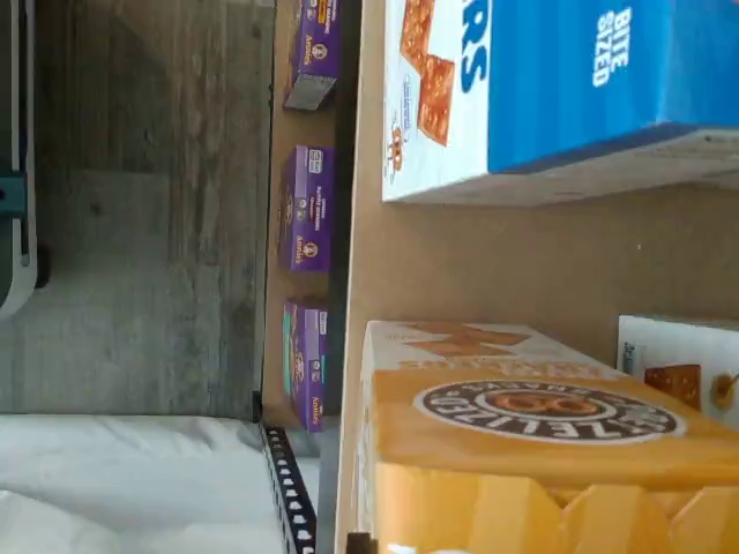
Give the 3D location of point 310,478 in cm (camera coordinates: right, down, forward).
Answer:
(-9.5, 26.0, 96.0)

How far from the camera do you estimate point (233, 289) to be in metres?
1.027

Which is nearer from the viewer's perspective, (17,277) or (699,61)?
(699,61)

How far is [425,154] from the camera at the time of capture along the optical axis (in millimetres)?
252

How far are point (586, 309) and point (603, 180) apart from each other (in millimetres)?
143

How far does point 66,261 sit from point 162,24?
1.175 ft

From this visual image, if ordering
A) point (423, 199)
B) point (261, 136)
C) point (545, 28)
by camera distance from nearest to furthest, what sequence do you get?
point (545, 28) < point (423, 199) < point (261, 136)

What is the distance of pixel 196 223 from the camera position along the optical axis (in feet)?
3.317

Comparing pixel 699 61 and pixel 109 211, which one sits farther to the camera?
pixel 109 211

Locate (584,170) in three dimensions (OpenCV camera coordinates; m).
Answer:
(0.054, -0.031, 0.184)

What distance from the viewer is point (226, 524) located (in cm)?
96.0

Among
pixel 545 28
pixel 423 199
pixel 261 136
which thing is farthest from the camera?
pixel 261 136

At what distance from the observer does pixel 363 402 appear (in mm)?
314

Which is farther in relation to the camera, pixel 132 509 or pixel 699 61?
pixel 132 509

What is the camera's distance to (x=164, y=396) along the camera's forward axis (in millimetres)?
1011

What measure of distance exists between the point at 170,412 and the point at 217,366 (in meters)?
0.093

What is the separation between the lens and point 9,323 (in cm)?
96.1

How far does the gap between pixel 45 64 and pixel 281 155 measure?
342 millimetres

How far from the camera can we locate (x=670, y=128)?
122 mm

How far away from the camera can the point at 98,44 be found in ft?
3.185

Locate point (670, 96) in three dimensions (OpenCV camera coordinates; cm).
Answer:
(4.8, -3.2, 11.6)

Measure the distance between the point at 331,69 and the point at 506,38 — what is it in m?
0.619

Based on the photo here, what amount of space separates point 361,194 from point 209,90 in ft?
2.510
